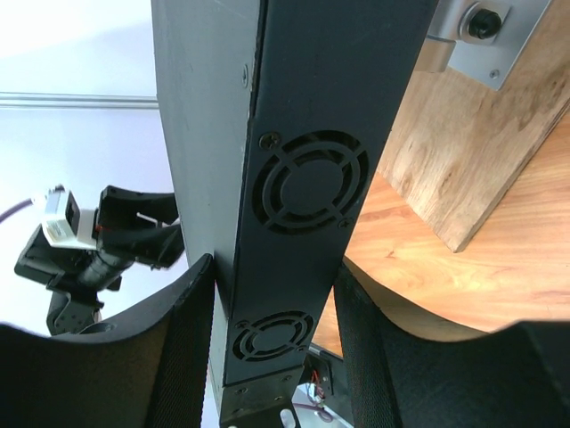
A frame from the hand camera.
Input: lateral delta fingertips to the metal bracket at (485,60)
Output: 20.3 centimeters to the right
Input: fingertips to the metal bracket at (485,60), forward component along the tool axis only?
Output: Approx. 25.2 centimeters
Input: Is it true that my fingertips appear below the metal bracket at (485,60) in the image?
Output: Yes
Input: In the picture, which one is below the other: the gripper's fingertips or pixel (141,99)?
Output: The gripper's fingertips
